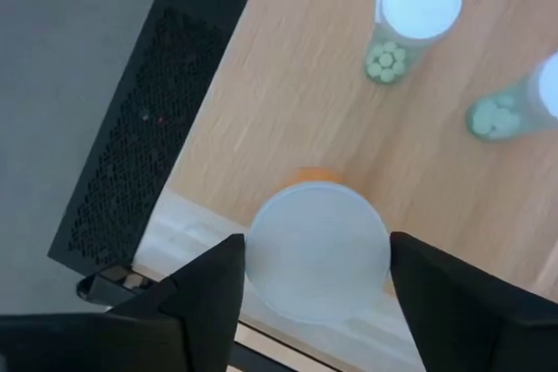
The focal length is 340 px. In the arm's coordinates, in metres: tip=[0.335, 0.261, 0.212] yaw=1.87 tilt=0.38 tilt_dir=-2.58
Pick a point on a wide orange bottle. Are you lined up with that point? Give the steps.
Wide orange bottle: pixel (313, 249)
Going straight down, the gripper lands at: (317, 248)
Offset right in the picture ≈ -0.002 m
Offset up in the picture ≈ 0.002 m
Picture right, in the arm's axes = (cos(yaw), sin(yaw)) = (cos(1.87), sin(1.87)) = (-0.295, 0.956)
Picture up, in the arm's axes = (-sin(yaw), cos(yaw)) = (-0.956, -0.295)
Move = offset right * picture right + offset up * picture up = -0.002 * (-0.295, 0.956) + 0.002 * (-0.956, -0.295) = (-0.001, -0.003) m
Goal = tip + move = (0.335, 0.261) + (-0.001, -0.003) = (0.334, 0.258) m
Length of the move = sqrt((-0.001)^2 + (-0.003)^2) = 0.003 m
Lined up (within 0.02 m)? 0.003 < 0.02, so yes
